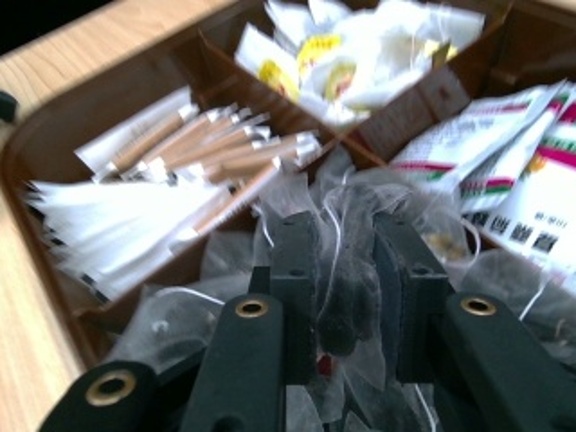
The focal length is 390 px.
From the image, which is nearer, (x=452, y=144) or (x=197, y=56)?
(x=452, y=144)

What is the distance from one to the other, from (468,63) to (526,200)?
92 mm

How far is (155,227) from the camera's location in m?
0.16

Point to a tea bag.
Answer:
(344, 297)

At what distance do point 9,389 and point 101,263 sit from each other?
0.291 feet

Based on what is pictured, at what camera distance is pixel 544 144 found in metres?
0.16

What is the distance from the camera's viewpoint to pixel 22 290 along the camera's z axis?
21.8 centimetres

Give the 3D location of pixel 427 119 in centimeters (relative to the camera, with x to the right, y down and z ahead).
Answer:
(7.6, -5.2, 20.9)

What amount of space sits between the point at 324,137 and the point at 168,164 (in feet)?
0.26

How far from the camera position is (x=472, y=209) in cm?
14.5

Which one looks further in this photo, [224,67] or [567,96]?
[224,67]

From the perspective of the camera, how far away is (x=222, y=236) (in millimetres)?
155

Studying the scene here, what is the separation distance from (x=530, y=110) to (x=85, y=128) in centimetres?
22.2

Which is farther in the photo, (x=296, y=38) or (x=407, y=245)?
(x=296, y=38)

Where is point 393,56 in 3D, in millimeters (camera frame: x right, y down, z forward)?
(56, -85, 206)

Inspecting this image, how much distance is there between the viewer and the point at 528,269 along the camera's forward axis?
11.8 centimetres

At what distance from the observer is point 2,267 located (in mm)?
231

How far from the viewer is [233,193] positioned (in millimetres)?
165
